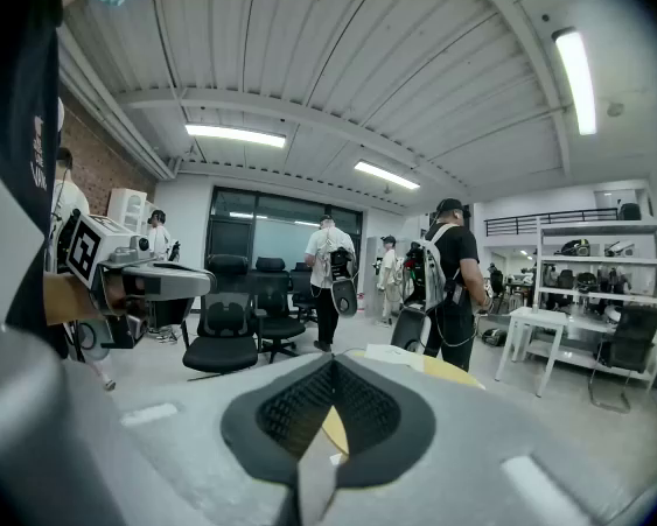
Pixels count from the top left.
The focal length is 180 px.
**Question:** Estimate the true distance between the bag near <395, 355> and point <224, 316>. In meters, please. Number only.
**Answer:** 1.419

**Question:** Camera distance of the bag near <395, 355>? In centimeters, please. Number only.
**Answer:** 62.3

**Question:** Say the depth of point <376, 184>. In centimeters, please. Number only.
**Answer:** 355.5

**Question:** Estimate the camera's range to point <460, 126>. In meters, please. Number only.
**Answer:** 1.550

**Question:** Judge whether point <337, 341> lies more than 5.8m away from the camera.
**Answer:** No.

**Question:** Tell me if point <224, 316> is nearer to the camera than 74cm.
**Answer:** No.

